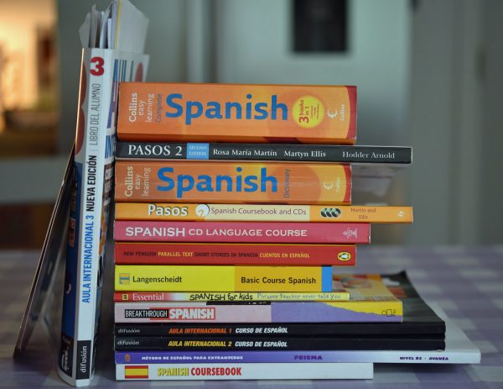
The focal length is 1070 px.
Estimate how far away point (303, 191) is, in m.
0.880
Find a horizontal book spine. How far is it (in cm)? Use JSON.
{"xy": [298, 356], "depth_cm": 88.6}
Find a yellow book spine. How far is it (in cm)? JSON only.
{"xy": [259, 212], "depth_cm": 88.2}
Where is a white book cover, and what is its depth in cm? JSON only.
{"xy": [246, 370], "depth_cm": 88.2}
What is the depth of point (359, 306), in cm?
89.0
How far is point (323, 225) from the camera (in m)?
0.887
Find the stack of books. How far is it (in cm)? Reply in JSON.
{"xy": [250, 236], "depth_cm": 88.5}
